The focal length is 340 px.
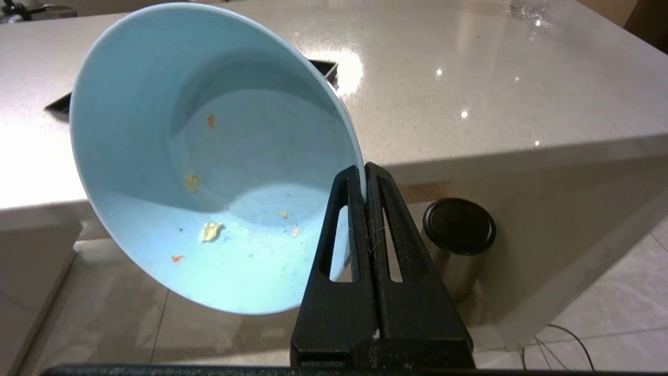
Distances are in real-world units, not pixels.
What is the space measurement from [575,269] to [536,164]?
43.6cm

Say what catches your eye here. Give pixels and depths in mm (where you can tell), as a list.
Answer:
- black-lidded bin [458,235]: 940 mm
- scraps [211,231]
- dish [208,156]

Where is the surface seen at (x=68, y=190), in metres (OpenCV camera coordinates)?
(-0.302, 0.003, 0.378)

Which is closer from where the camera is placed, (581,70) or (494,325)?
(581,70)

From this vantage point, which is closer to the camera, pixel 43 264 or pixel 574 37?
pixel 574 37

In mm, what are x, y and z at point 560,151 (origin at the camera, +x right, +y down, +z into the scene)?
(268, -44, 397)

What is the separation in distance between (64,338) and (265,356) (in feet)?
2.278

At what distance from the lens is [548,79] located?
1.599 feet

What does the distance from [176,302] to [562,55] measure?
1284 mm

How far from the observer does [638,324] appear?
3.420ft

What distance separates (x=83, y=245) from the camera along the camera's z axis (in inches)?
54.03

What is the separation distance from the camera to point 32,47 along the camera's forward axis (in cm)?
64.8

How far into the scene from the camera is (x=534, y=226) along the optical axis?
0.808 m

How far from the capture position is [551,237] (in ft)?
2.472

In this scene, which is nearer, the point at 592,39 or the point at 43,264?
the point at 592,39

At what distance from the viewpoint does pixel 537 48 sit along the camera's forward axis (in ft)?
1.808

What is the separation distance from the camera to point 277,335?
1.090 metres

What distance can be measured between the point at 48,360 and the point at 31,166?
1039 mm
